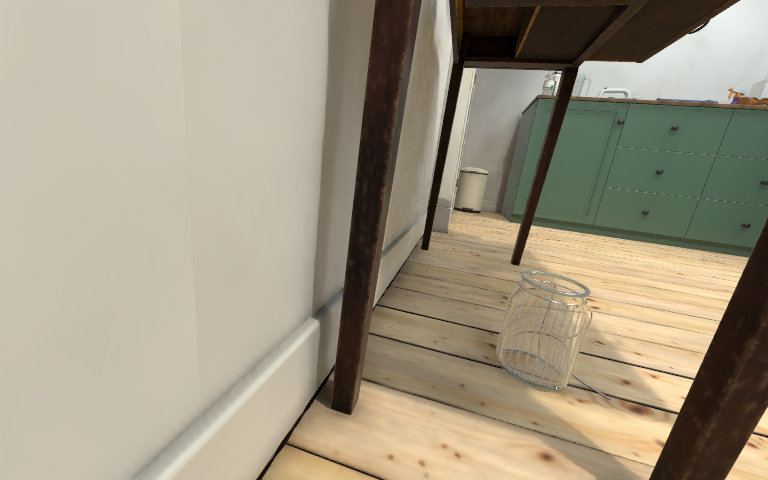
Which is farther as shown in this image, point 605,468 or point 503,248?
point 503,248

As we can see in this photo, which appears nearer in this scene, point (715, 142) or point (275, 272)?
point (275, 272)

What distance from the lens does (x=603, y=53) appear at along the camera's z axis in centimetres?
79.4

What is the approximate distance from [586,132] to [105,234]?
2451 millimetres

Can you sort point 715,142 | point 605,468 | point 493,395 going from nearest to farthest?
point 605,468 < point 493,395 < point 715,142

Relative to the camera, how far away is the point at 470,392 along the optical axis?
0.397 m

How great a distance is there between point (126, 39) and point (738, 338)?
0.444 m

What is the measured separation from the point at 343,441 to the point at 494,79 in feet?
9.492

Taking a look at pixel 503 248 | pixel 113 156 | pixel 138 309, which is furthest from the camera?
pixel 503 248

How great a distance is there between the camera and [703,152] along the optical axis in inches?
69.90

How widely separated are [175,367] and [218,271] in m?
0.061

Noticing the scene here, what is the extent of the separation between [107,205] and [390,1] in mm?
254

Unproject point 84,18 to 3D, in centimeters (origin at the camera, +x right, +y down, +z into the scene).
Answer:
(-11.2, -8.3, 10.6)

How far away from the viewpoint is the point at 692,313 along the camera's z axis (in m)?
0.784

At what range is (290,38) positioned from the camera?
0.219m

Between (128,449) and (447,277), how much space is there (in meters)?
0.760

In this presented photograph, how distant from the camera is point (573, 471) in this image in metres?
0.303

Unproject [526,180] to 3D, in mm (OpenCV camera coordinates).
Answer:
(1045, -436, 2067)

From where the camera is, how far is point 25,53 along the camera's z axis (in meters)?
0.094

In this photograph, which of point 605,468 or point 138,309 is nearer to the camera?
point 138,309

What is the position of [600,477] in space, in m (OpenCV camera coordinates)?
(0.230, 0.253, 0.300)

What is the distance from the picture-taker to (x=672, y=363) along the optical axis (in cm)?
52.8

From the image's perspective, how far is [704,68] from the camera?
2.107m
